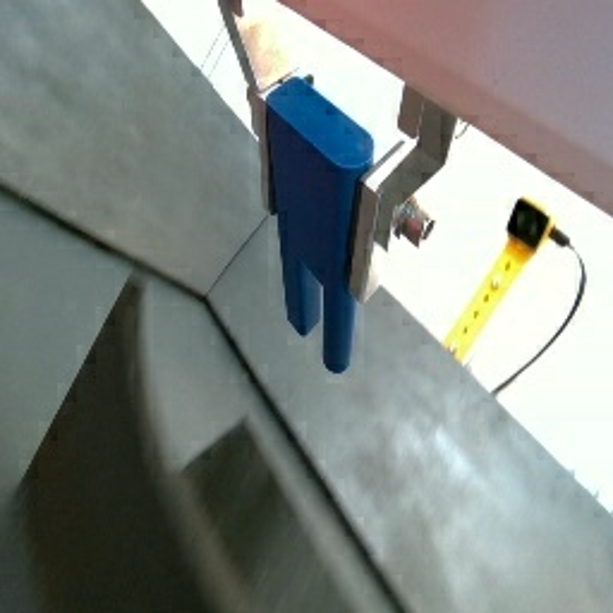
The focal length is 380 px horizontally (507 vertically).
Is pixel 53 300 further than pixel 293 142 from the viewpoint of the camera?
Yes

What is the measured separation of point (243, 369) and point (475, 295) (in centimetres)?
30.7

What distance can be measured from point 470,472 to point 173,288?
0.33 metres

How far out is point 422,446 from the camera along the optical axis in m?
0.34

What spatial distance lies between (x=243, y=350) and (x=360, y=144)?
303mm

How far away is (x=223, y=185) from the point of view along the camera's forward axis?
1.555ft

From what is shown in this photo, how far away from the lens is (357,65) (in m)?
0.71

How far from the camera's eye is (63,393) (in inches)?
7.31

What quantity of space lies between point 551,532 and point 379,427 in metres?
0.15

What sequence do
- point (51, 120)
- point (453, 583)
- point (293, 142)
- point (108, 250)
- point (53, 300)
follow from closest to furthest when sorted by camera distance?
point (293, 142), point (53, 300), point (453, 583), point (51, 120), point (108, 250)

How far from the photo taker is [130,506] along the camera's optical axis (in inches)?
4.32

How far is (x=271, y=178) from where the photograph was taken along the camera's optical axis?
0.14 m

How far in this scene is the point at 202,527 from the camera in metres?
0.18

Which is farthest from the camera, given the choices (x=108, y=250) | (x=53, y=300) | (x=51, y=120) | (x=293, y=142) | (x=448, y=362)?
(x=448, y=362)

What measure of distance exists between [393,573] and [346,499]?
5.4cm

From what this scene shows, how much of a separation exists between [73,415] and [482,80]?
0.14 m

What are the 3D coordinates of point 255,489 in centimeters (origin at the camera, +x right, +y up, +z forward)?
(-2.3, -7.1, 19.7)

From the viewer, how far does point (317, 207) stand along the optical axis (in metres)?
0.12

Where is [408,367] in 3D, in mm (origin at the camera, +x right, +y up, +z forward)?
(116, -47, 400)

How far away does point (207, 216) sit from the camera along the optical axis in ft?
1.46

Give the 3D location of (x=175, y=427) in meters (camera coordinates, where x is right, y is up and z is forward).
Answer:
(-0.078, -0.056, 0.236)

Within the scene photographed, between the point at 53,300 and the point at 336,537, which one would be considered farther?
the point at 336,537

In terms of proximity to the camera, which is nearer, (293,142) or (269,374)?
(293,142)
